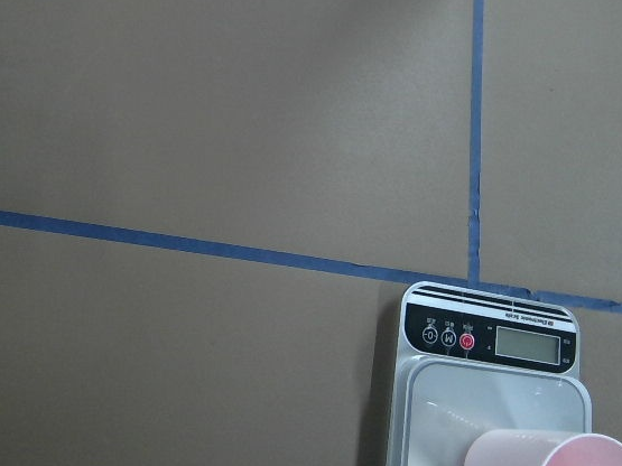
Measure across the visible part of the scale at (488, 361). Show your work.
Physical span: about 14.8 cm
Opposite edges: (392, 390), (591, 408)
Span in the image = sqrt((591 - 392)^2 + (408 - 390)^2) = 200 px
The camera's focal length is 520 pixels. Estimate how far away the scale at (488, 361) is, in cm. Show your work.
Distance = focal length * physical span / span in the image = 520 * 14.8 / 200 = 38.5 cm
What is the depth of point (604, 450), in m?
0.289
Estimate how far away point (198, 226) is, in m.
0.381
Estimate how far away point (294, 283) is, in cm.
38.6
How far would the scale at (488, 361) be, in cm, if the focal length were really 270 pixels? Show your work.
Distance = focal length * physical span / span in the image = 270 * 14.8 / 200 = 20.0 cm
